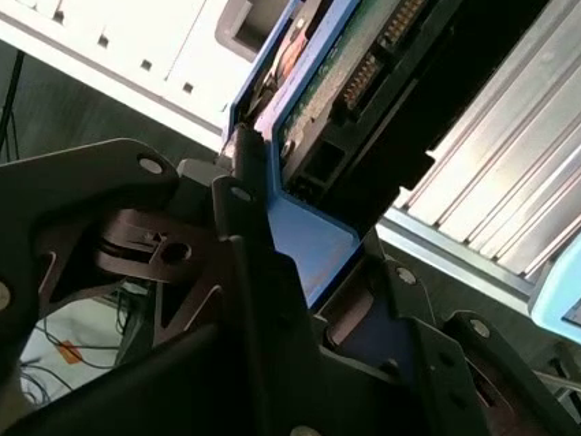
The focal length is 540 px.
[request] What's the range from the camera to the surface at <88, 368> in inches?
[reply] Somewhere near 60.5 inches.
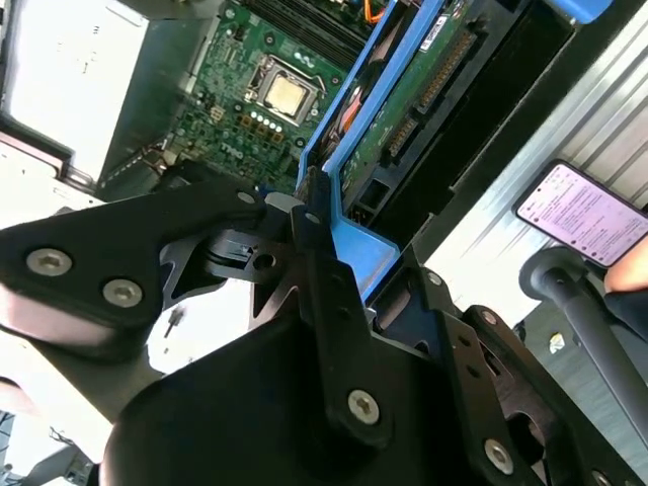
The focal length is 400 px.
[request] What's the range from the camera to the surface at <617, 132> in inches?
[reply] Somewhere near 17.1 inches.
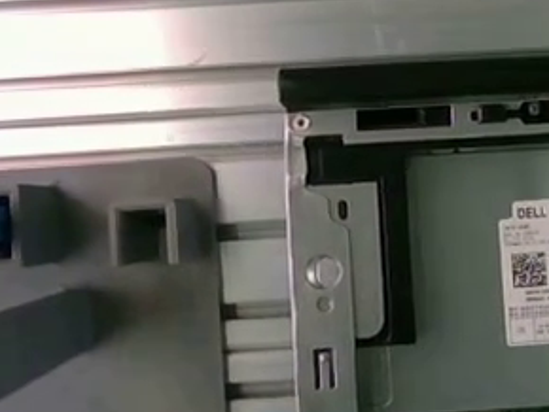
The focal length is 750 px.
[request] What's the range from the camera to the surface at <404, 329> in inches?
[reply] Somewhere near 8.2 inches.
